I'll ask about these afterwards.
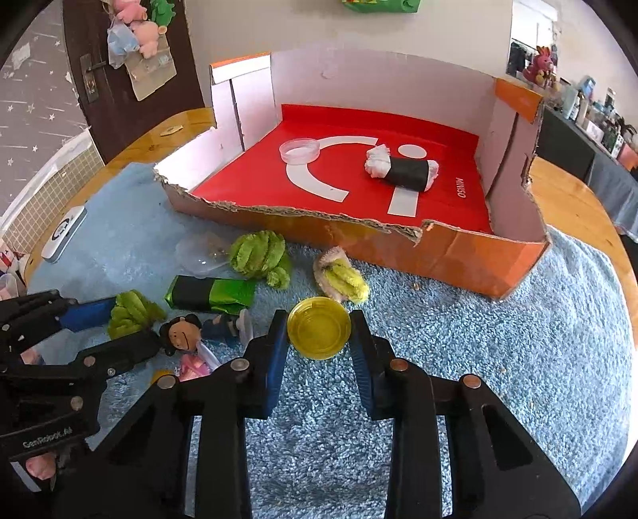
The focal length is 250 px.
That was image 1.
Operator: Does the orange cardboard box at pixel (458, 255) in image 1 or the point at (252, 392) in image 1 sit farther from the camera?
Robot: the orange cardboard box at pixel (458, 255) in image 1
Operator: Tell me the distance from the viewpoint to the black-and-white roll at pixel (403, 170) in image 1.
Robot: 0.189 meters
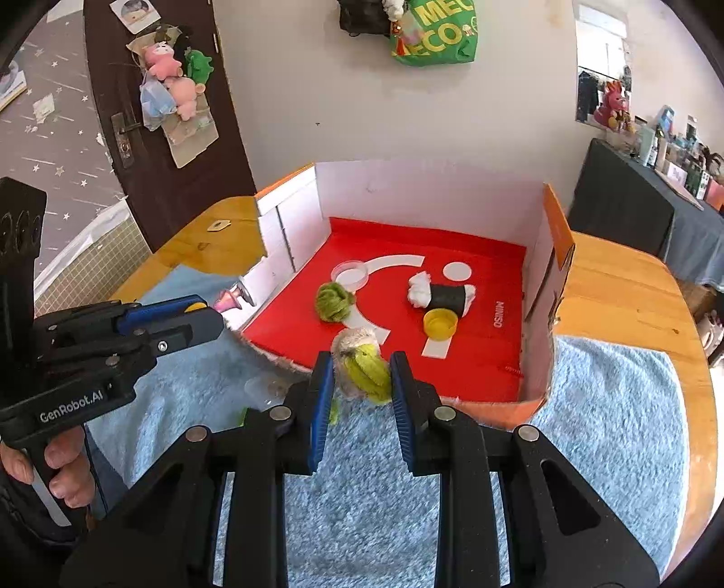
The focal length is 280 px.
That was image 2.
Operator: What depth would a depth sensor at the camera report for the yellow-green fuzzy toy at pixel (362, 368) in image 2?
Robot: 0.111 meters
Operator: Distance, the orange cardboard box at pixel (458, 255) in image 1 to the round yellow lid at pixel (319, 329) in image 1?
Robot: 0.077 meters
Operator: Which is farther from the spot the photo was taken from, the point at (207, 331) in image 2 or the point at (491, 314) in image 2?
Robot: the point at (491, 314) in image 2
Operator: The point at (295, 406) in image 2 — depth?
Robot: 0.084 meters
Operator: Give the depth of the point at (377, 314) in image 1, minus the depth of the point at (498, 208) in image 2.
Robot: -0.135 meters
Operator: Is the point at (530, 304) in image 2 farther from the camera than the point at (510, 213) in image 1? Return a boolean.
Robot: true
